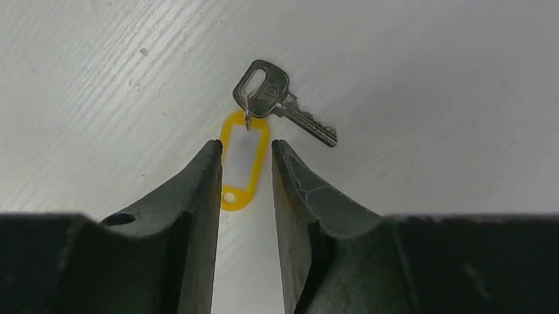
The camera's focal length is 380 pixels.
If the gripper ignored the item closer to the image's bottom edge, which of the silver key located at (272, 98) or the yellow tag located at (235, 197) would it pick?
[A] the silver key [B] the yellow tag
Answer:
[A]
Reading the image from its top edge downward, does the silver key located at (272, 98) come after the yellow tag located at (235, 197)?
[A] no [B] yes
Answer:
[A]
